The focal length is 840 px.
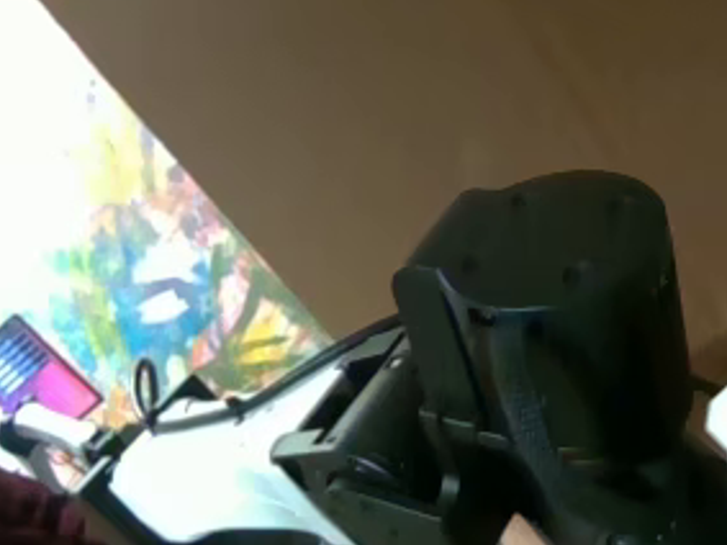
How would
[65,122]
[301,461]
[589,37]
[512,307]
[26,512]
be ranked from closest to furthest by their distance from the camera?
[512,307], [301,461], [589,37], [26,512], [65,122]

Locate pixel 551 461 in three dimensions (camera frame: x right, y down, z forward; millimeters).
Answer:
(48, 48, 205)

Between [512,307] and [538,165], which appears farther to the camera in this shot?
[538,165]

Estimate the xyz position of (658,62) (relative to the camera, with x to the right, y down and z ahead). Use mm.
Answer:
(325, -229, 900)

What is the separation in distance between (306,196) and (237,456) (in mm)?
620

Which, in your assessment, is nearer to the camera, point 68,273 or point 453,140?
point 453,140

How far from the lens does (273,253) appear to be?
96.5 centimetres

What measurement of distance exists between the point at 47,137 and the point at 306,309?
1.790 metres

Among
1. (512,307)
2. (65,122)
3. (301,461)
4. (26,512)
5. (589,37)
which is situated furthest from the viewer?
(65,122)

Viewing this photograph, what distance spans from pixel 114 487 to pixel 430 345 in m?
0.274

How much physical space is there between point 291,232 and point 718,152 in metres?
0.493

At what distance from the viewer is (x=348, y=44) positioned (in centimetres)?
90.2

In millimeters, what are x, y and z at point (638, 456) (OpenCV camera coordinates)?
(69, 46, 200)

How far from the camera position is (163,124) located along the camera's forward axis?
0.930 metres

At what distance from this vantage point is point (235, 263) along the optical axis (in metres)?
2.634

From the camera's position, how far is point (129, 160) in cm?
254.1

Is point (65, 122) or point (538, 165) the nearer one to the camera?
point (538, 165)

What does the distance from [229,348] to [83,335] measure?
436 millimetres

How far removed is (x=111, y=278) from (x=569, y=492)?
100.49 inches

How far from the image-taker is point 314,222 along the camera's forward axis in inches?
37.59

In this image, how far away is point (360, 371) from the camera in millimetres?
318

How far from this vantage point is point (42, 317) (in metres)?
2.658

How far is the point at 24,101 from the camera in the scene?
2.495 m
